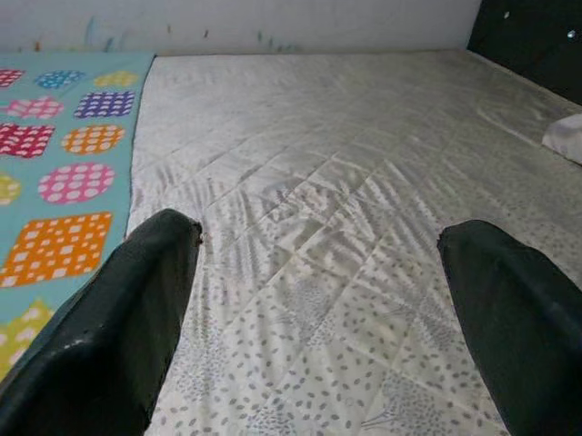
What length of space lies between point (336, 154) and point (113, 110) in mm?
541

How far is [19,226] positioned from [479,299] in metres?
0.670

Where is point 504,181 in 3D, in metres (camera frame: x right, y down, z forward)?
(0.430, -0.066, 0.748)

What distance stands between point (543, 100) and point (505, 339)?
50.19 inches

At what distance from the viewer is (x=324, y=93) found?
3.400ft

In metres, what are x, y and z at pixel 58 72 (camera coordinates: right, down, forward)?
(-0.635, -0.388, 1.010)

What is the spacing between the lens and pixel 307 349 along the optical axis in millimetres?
436

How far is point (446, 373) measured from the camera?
422mm

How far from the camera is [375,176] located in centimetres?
72.8

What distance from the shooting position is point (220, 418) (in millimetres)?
374

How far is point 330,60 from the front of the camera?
1.256m

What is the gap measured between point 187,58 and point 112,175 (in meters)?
0.656

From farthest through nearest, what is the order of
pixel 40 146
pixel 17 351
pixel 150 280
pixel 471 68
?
pixel 471 68
pixel 40 146
pixel 17 351
pixel 150 280

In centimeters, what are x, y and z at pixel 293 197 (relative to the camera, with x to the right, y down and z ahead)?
(0.3, -2.9, 66.2)

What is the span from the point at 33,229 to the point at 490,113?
1074mm

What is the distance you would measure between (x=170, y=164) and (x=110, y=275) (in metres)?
0.694

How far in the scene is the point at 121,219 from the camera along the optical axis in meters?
0.594

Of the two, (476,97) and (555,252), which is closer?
(555,252)

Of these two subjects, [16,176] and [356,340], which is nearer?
[356,340]

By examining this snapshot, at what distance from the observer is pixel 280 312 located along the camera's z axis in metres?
0.475

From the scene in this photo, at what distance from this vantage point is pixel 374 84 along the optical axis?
1.114m

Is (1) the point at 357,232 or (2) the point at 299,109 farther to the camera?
(2) the point at 299,109

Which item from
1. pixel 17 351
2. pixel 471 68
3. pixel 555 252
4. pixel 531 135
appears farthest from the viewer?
pixel 471 68
